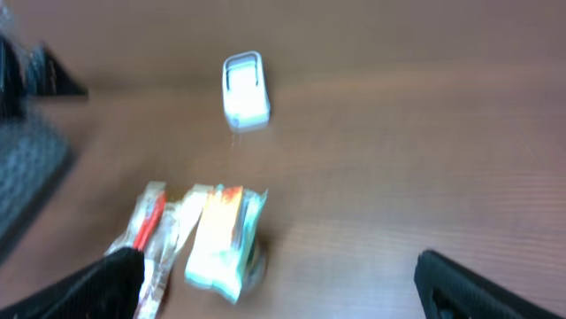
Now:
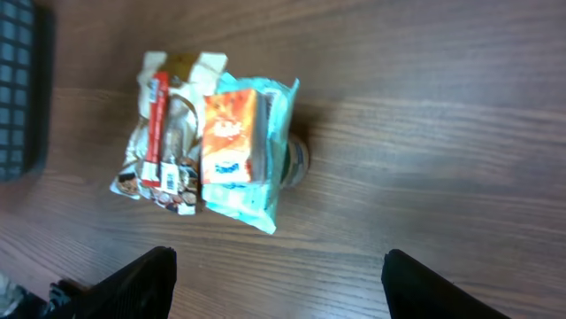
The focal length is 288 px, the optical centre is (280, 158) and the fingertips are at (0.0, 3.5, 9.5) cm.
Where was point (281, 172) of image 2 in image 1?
[248, 254]
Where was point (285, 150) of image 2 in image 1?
[252, 241]
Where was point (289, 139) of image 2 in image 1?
[255, 238]
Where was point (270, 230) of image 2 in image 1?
[235, 294]
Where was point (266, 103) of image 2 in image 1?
[246, 203]
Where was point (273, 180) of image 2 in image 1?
[243, 254]
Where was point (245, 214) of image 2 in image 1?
[217, 281]
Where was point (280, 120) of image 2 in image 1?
[253, 215]
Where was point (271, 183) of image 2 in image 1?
[242, 255]
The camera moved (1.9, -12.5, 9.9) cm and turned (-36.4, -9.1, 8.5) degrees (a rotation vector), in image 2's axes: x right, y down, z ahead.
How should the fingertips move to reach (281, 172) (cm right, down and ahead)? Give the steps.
Match in image 1: (248, 254)
Lens distortion: small
Without the rotation = (248, 254) rotated by (36.4, 9.1, -8.5) degrees = (296, 65)
Disparity in y = 65 − 172 = -107 px
Pixels from centre = 65 − 158 = -93 px
Depth = (focal length × move down − pixels from centre × move ahead) / disparity = (288 × (-12.5) − (-93) × 9.9) / (-107) = (-3600 − (-920.7)) / (-107) = -2679.3 / (-107) = 25.0 cm
Right of the camera = (x − centre x) × depth / focal length = (281 − 280) × 25.0 / 288 = 0.1 cm
Down from the camera = (y − centre y) × depth / focal length = (172 − 158) × 25.0 / 288 = 1.2 cm
Offset = (right, down, depth) − fingertips = (0.1, 1.2, 25.0) − (0.0, 3.5, 9.5) = (0.1, -2.3, 15.5) cm
Between the fingers? no
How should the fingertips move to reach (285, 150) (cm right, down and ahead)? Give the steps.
Match in image 1: (252, 241)
Lens distortion: small
Without the rotation = (252, 241) rotated by (36.4, 9.1, -8.5) degrees = (298, 51)
Disparity in y = 51 − 150 = -99 px
Pixels from centre = 51 − 158 = -107 px
Depth = (focal length × move down − pixels from centre × move ahead) / disparity = (288 × (-12.5) − (-107) × 9.9) / (-99) = (-3600 − (-1059.3)) / (-99) = -2540.7 / (-99) = 25.7 cm
Right of the camera = (x − centre x) × depth / focal length = (285 − 280) × 25.7 / 288 = 0.4 cm
Down from the camera = (y − centre y) × depth / focal length = (150 − 158) × 25.7 / 288 = -0.7 cm
Offset = (right, down, depth) − fingertips = (0.4, -0.7, 25.7) − (0.0, 3.5, 9.5) = (0.4, -4.2, 16.2) cm
Between the fingers? no
